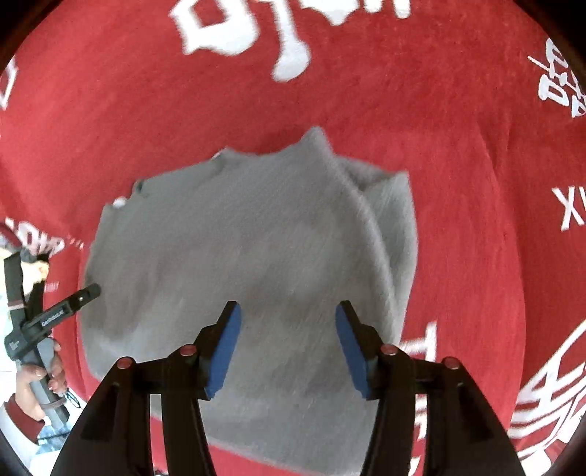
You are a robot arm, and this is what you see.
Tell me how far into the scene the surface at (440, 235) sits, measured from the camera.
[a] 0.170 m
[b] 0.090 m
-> [a] 0.170 m
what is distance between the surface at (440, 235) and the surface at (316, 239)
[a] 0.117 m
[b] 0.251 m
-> [a] 0.117 m
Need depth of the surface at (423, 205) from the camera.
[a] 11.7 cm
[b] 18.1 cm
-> [b] 18.1 cm
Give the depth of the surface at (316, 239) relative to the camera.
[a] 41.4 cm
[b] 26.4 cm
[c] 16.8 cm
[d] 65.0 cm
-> [c] 16.8 cm
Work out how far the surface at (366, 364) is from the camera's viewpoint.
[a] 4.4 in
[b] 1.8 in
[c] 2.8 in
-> [c] 2.8 in
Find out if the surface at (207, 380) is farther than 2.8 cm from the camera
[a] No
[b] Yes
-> [b] Yes
